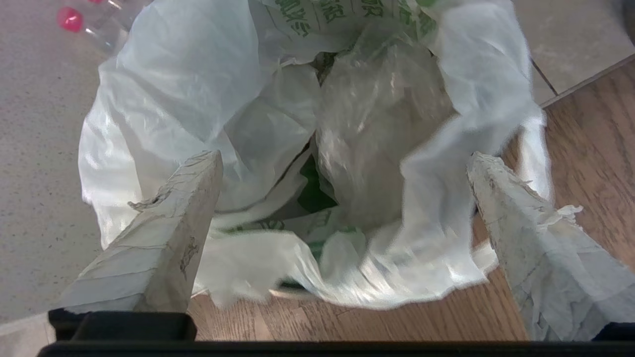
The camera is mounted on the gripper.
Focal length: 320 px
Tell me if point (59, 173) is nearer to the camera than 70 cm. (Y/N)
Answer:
Y
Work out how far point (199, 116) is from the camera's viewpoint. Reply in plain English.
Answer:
Approximately 16.5 cm.
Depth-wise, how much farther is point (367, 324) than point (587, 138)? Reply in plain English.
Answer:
About 10.5 cm further away.
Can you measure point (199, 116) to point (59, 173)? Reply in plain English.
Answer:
Roughly 32.6 cm in a straight line.
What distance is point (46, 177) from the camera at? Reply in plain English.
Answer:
36.2 cm from the camera.
